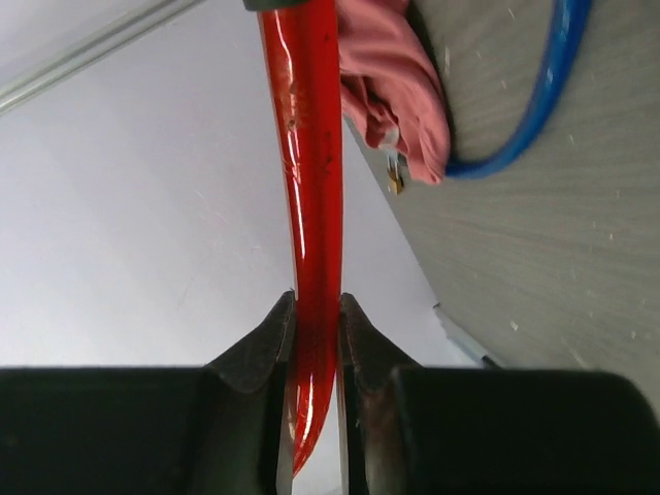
<question>The point at (510,90) vs the point at (66,116): is the first one nearer the camera? Reply YES or NO.</question>
<answer>YES</answer>
<question>The point at (407,70) vs the point at (187,244): is the first one nearer the camera? Reply YES or NO.</question>
<answer>YES</answer>
<question>The point at (580,30) vs the point at (345,304): is the first one nearer the camera? Reply YES or NO.</question>
<answer>NO</answer>
<question>Find the real distance, not the image one, between the point at (187,244) and the point at (580,30). In centimetres, please. Tell me briefly.</question>
<answer>roughly 70.7 cm</answer>
<question>Depth of the point at (549,112) from the viewer in centimetres? Tell me briefly.</question>
<answer>Roughly 20.9 cm.</answer>
<question>How far does the point at (66,116) sit from the point at (407,70) in centimetres? Tell me briefly.</question>
<answer>It comes to 66.8 cm.</answer>
